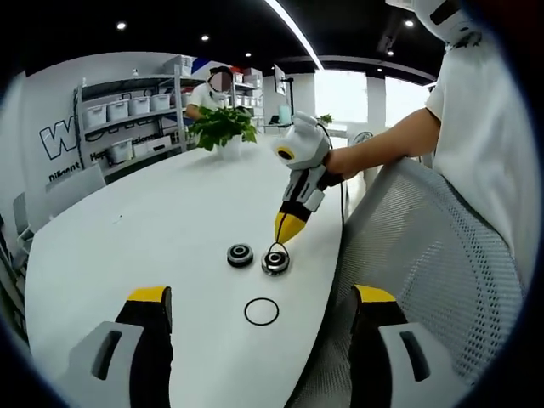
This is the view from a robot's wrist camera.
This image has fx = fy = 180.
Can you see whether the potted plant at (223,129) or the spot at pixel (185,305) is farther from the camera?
The potted plant at (223,129).

